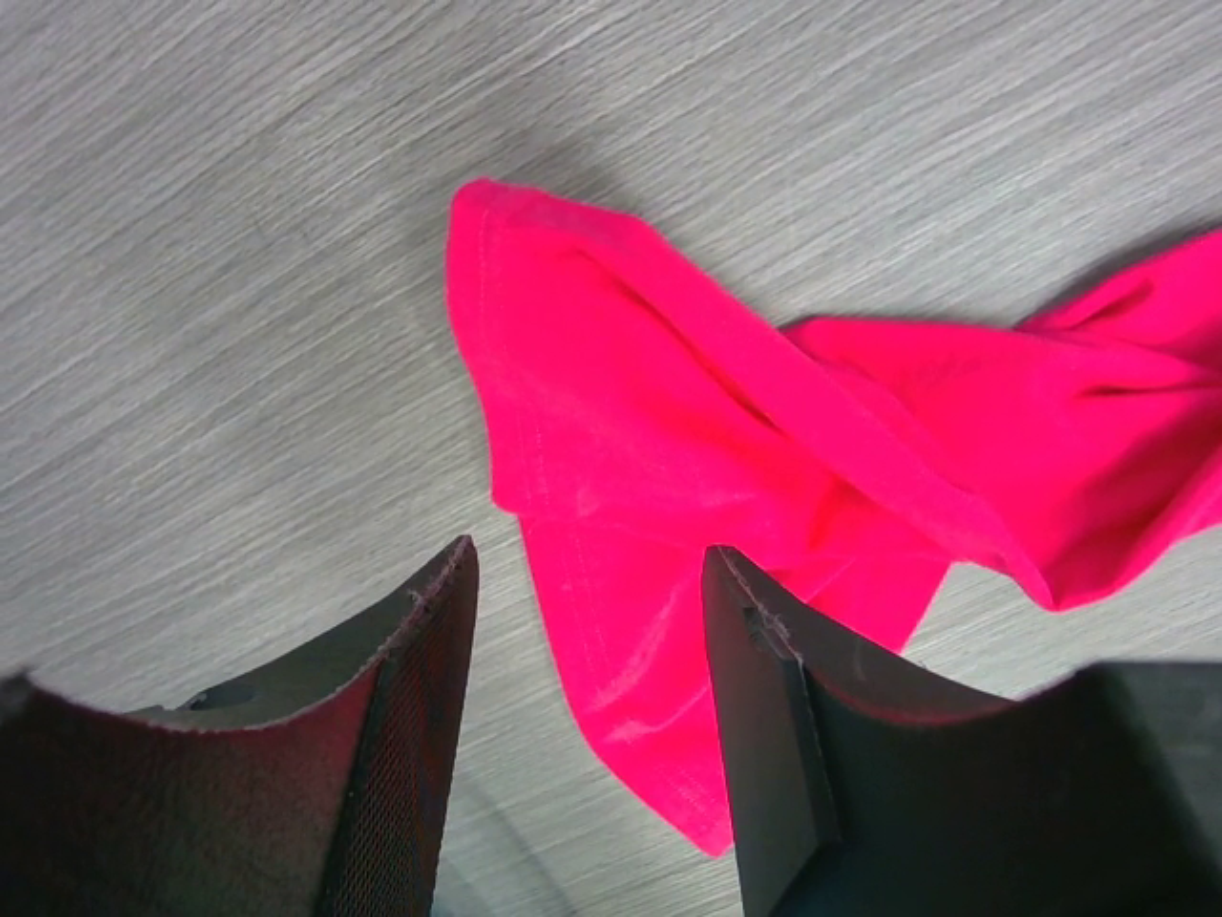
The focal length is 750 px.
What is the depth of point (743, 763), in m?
0.11
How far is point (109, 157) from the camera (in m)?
0.26
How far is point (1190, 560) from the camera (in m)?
0.29
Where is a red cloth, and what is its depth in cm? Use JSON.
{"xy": [867, 453], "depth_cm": 23.0}
